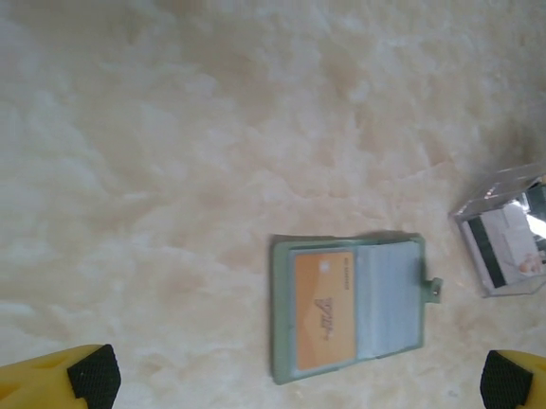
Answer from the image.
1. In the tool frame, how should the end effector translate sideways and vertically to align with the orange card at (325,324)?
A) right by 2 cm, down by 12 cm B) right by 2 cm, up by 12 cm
A)
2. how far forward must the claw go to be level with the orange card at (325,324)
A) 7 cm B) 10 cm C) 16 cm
C)
